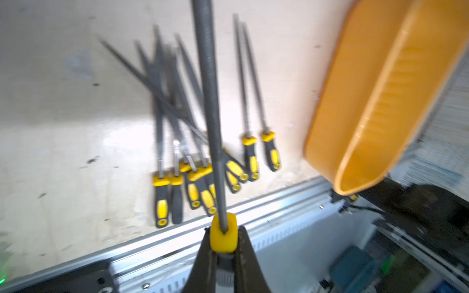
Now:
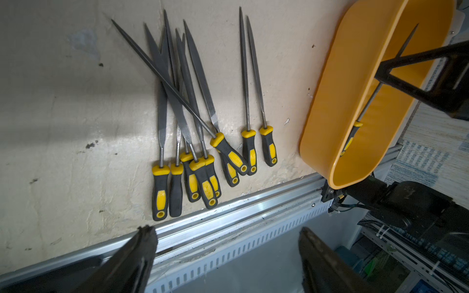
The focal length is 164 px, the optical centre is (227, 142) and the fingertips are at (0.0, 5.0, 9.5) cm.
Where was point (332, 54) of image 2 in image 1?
[340, 54]
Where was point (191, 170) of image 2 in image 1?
[190, 181]
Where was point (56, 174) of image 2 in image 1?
[62, 188]
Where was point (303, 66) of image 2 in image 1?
[308, 67]
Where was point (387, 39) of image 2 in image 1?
[397, 41]
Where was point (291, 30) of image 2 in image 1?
[292, 32]
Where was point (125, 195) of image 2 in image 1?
[128, 204]
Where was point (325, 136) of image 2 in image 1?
[331, 140]
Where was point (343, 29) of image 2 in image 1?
[351, 27]
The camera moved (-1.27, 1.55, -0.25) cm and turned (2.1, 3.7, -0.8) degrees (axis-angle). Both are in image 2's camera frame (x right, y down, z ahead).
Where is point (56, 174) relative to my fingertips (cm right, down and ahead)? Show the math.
In image 1: (62, 188)
Lens distortion: small
Without the rotation = (62, 188) rotated by (-2.1, -3.7, 0.8) degrees = (36, 196)
Disparity in y = 196 - 174 = 22 px
Pixels from centre = 196 - 142 = 54 px
Depth = (focal length * move down - pixels from centre * move ahead) / disparity = (164 * 1.55 - 54 * (-0.25)) / 22 = (254.2 - (-13.5)) / 22 = 267.7 / 22 = 12.2 cm
Right of the camera: about -12.8 cm
Down from the camera: about 2.2 cm
From the fingertips = (right, down, depth) - fingertips = (-12.8, 2.2, 12.2) - (0.0, 5.0, 9.5) = (-12.8, -2.8, 2.7) cm
Between the fingers? no
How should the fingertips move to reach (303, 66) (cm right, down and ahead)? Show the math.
In image 1: (308, 67)
Lens distortion: small
Without the rotation = (308, 67) rotated by (-2.1, -3.7, 0.8) degrees = (295, 77)
Disparity in y = 77 - 66 = 11 px
Pixels from centre = 77 - 142 = -65 px
Depth = (focal length * move down - pixels from centre * move ahead) / disparity = (164 * 1.55 - (-65) * (-0.25)) / 11 = (254.2 - 16.25) / 11 = 237.95 / 11 = 21.6 cm
Right of the camera: about 10.0 cm
Down from the camera: about -9.4 cm
From the fingertips = (right, down, depth) - fingertips = (10.0, -9.4, 21.6) - (0.0, 5.0, 9.5) = (10.0, -14.4, 12.1) cm
Between the fingers? no
